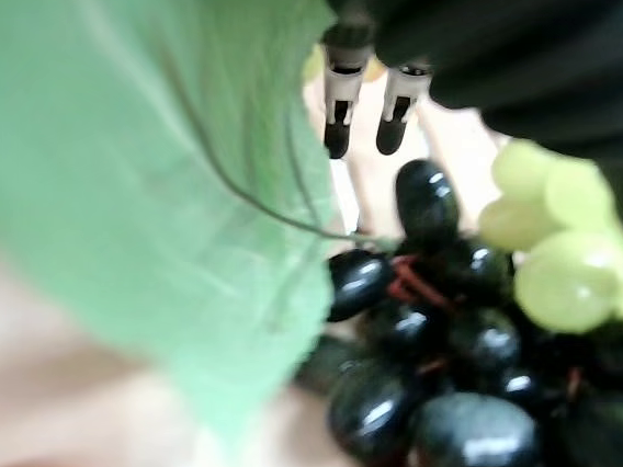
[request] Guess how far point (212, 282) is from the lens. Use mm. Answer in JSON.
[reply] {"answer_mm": 132}
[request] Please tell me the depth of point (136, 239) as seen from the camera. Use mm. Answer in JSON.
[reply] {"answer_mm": 125}
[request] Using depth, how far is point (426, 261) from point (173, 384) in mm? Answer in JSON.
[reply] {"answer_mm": 115}
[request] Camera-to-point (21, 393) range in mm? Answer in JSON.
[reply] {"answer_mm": 119}
